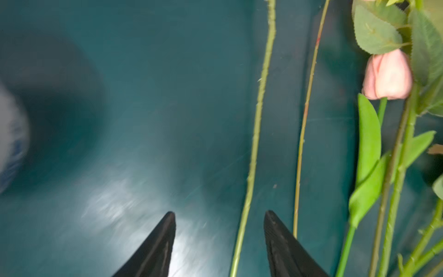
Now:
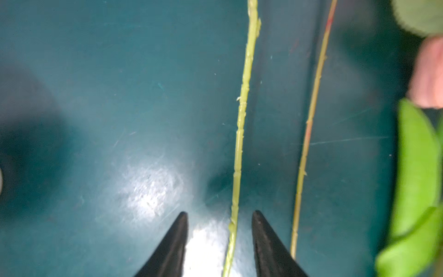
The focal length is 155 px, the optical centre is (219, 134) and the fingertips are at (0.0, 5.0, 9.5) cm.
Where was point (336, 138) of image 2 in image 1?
[322, 117]
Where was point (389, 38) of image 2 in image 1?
[349, 56]
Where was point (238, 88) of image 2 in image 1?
[260, 72]
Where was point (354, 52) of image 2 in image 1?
[329, 63]
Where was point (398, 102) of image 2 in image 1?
[356, 95]
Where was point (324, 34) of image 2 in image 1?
[315, 47]
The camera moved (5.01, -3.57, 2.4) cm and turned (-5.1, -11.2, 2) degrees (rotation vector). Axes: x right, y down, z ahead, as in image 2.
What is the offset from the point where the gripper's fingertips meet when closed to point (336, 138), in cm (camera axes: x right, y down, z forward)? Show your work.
In image 1: (322, 117)
Lens distortion: small
Without the rotation = (322, 117) rotated by (5.1, 11.2, -2) degrees = (374, 94)
Shift in y = 94 − 138 = -44 px
Pixels from centre = 94 − 134 = -40 px
Depth = (focal length × move down − pixels from centre × move ahead) ÷ shift = (155 × (-3.57) − (-40) × 2.4) ÷ (-44) = (-553.35 − (-96)) ÷ (-44) = -457.35 ÷ (-44) = 10.4 cm
Right of the camera = (x − centre x) × depth ÷ focal length = (336 − 219) × 10.4 ÷ 155 = 7.9 cm
Down from the camera = (y − centre y) × depth ÷ focal length = (138 − 134) × 10.4 ÷ 155 = 0.3 cm
Offset = (right, down, depth) − fingertips = (7.9, 0.3, 10.4) − (0.0, 5.0, 9.5) = (7.9, -4.7, 0.9) cm
If I closed now, would that point be between the fingertips? no
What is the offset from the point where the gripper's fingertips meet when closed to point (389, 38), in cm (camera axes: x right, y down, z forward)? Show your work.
In image 1: (349, 56)
Lens distortion: small
Without the rotation = (349, 56) rotated by (5.1, 11.2, -2) degrees = (419, 10)
Shift in x = 419 − 389 = 30 px
Pixels from centre = 419 − 219 = 200 px
Depth = (focal length × move right − pixels from centre × move ahead) ÷ shift = (155 × 5.01 − 200 × 2.4) ÷ 30 = (776.55 − 480) ÷ 30 = 296.55 ÷ 30 = 9.9 cm
Right of the camera ≈ 10.9 cm
Down from the camera ≈ -5.8 cm
Offset = (right, down, depth) − fingertips = (10.9, -5.8, 9.9) − (0.0, 5.0, 9.5) = (10.9, -10.8, 0.4) cm
If I closed now, would that point be between the fingertips? no
